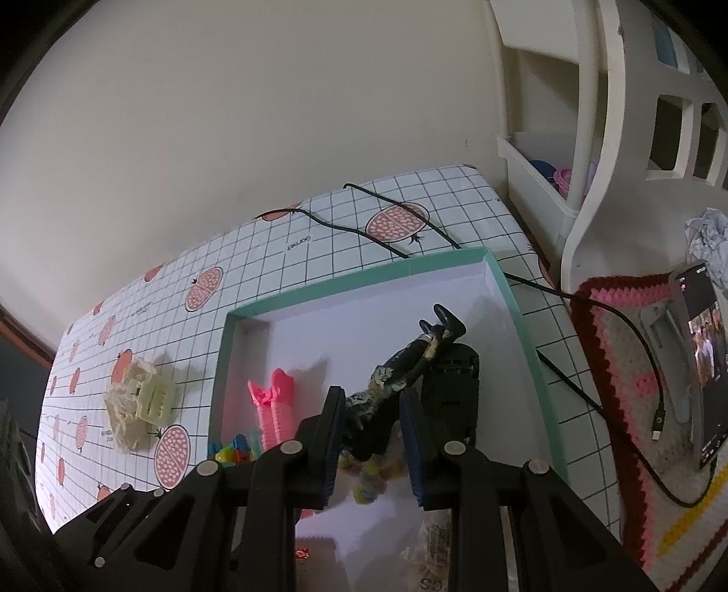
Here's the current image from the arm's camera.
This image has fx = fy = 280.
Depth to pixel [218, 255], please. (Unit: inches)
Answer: Looks like 14.1 in.
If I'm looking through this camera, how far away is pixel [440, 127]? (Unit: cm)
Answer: About 33.7 cm.
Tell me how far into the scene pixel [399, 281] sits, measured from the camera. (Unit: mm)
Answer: I'd estimate 223 mm.
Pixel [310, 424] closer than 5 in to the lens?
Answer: yes
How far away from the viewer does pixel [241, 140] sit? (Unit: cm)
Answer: Estimated at 32.7 cm.
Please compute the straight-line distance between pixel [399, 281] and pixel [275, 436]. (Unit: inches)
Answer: Looks like 5.9 in.
